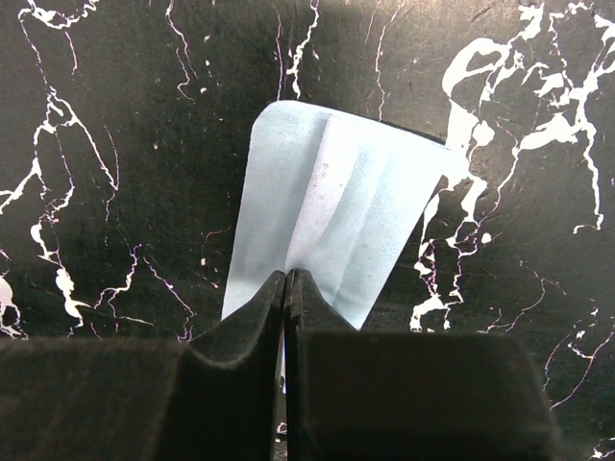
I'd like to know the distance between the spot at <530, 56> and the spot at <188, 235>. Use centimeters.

Roughly 14.2 cm

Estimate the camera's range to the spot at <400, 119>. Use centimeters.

Roughly 13.4 cm

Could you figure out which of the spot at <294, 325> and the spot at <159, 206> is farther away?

The spot at <159, 206>

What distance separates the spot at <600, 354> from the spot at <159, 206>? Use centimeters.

Roughly 21.4 cm

